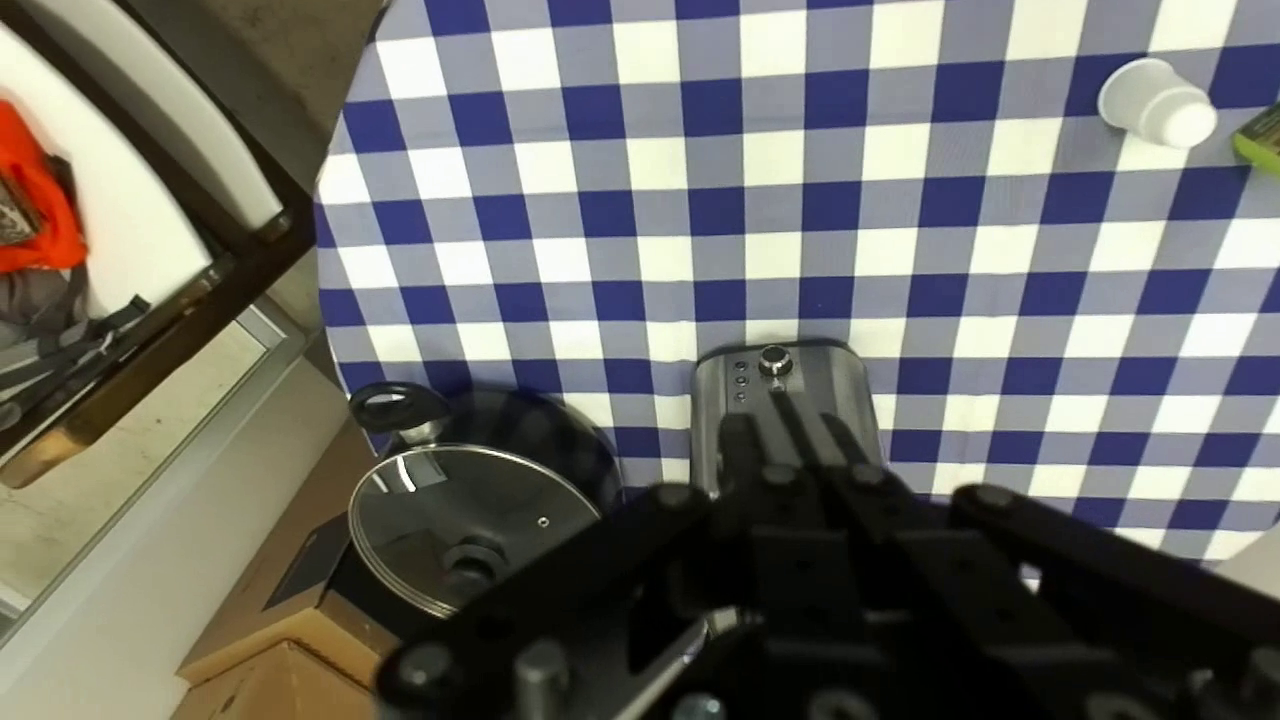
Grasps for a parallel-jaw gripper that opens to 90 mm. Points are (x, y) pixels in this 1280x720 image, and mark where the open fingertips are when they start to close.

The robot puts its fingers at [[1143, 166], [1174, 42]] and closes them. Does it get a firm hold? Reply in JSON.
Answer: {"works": true}

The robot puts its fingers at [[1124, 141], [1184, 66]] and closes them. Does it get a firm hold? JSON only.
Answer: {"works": true}

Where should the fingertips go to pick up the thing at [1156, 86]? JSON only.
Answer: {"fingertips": [[1118, 145], [1196, 64]]}

